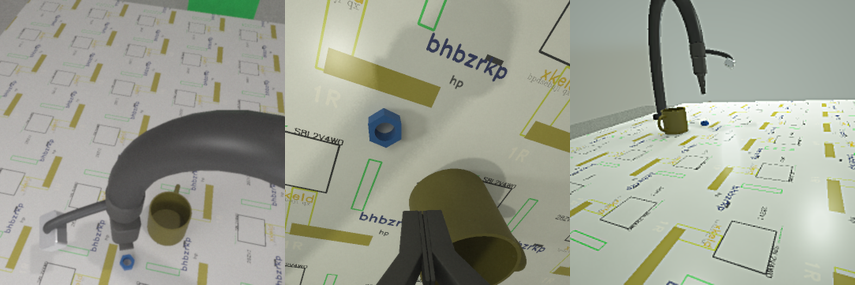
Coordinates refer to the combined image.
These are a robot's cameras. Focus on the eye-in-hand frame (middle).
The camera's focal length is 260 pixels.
Question: lateral delta fingertips to the mug
Answer: 44 mm to the right or so.

Question: What's the spacing between the jaw tips and the nut?
Answer: The fingertips are 109 mm from the nut.

Question: How far does the hand have to reach forward to get level with the mug?
Answer: Roughly 49 mm ahead of the tips.

